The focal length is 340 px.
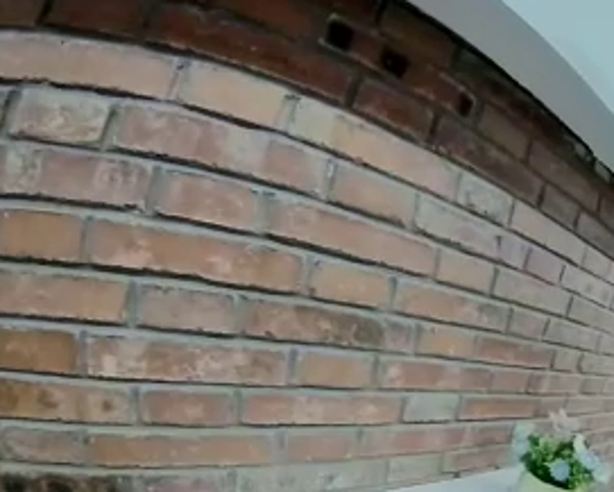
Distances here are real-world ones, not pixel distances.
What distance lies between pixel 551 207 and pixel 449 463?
0.53m

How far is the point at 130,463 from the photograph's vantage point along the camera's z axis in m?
0.38

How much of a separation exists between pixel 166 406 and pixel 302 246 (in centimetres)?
25.0

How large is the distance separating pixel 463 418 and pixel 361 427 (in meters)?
0.21

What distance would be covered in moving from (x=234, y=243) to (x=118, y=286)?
0.13m

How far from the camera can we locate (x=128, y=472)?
0.38m

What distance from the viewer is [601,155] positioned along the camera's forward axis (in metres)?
0.48

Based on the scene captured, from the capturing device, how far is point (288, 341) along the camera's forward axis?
0.43 m

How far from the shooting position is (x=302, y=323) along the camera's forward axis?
432mm

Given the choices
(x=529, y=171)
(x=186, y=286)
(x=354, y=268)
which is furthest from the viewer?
(x=529, y=171)

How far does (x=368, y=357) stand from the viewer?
0.46 metres

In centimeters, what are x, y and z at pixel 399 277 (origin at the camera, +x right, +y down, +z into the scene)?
(12.4, 4.0, 46.2)

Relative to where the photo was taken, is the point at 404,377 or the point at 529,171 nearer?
the point at 404,377

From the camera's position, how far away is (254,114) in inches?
16.24

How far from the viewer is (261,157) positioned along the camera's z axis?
1.366 feet

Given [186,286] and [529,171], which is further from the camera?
[529,171]

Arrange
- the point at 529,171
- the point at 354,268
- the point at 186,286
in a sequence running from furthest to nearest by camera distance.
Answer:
the point at 529,171, the point at 354,268, the point at 186,286

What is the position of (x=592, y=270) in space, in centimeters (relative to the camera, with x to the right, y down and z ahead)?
(59.9, 1.3, 57.7)

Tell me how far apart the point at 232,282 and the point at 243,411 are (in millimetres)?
161

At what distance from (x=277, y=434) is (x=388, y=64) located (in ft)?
1.65

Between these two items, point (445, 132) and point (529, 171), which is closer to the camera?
point (445, 132)

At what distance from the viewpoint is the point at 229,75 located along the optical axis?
404mm

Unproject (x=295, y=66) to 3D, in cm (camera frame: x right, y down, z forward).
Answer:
(-2.2, -20.8, 41.9)
